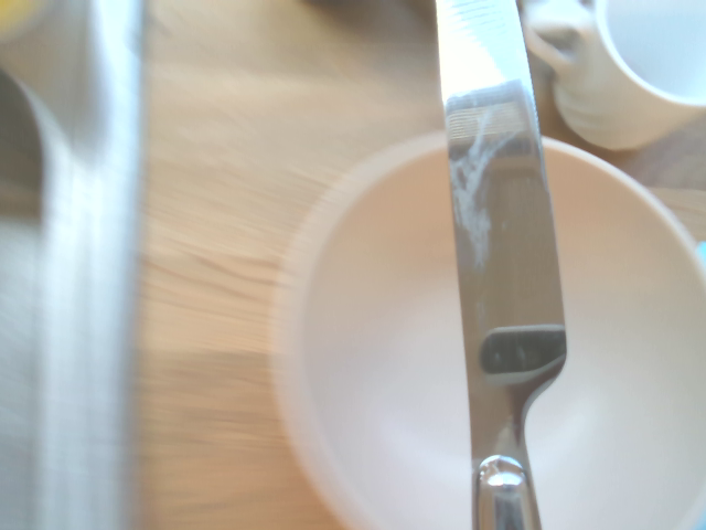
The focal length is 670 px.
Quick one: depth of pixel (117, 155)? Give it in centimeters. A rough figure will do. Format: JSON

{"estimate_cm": 35}

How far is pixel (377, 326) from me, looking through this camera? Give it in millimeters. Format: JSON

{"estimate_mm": 335}

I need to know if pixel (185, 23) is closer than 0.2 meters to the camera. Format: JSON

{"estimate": false}

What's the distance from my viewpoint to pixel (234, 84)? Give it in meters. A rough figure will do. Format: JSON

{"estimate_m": 0.37}

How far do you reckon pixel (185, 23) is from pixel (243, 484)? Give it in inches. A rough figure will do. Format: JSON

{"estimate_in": 10}

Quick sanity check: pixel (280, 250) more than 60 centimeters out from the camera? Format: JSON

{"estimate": false}

